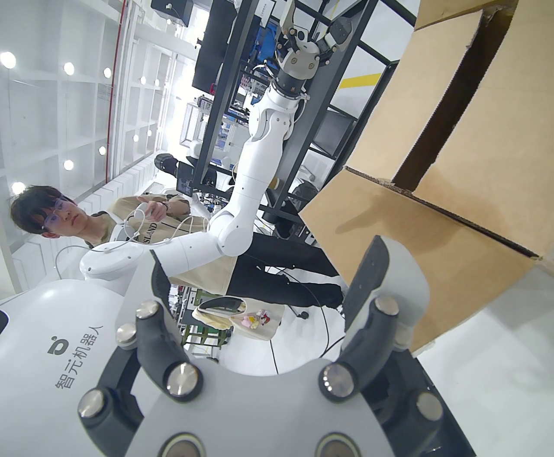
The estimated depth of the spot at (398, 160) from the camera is eleven inches.
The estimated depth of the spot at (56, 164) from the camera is one hundred thirty-three inches.
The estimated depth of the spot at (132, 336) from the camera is three inches.
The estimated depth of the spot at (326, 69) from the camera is twenty-eight inches.
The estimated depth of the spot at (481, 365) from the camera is ten inches.
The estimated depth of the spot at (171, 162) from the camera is seventy-one inches.
